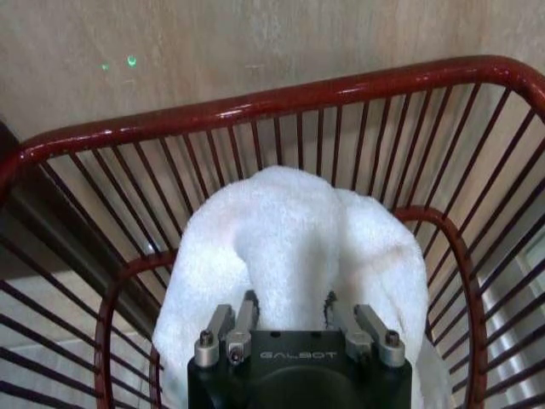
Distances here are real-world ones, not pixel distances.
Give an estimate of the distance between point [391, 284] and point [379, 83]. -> 11.2 centimetres
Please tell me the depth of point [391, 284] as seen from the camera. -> 19.8 centimetres
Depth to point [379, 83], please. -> 20.8 centimetres
